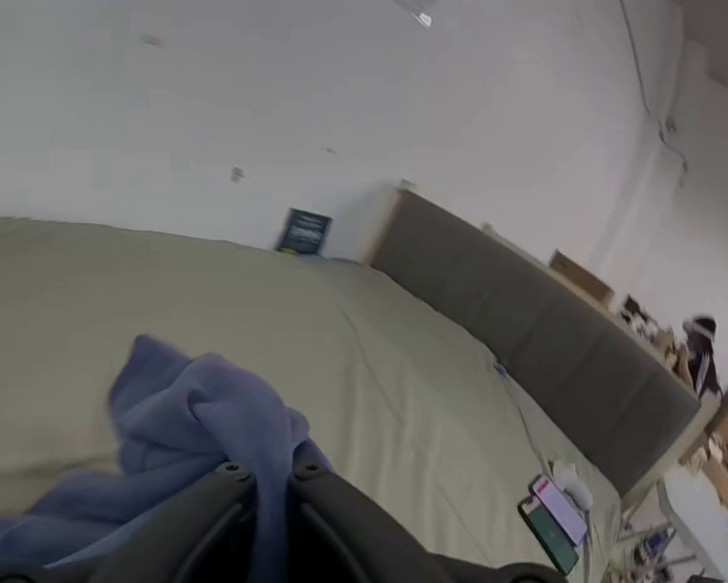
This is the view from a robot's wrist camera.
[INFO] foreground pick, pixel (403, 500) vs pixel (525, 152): pixel (403, 500)
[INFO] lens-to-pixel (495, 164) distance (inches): 58.6
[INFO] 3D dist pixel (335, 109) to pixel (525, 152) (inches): 39.1
